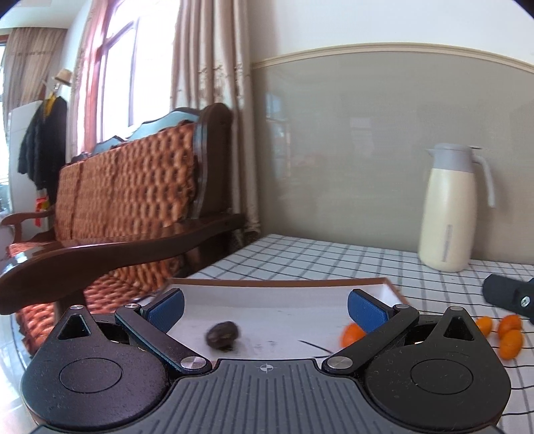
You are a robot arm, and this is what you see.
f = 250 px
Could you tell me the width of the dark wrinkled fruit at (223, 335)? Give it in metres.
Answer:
0.032m.
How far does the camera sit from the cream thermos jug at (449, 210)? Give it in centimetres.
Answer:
40.6cm.
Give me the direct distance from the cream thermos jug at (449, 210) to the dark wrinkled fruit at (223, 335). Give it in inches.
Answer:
18.5in.
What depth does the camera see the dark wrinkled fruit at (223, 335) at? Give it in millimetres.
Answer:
260mm.
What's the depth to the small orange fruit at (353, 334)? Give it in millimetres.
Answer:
244mm.
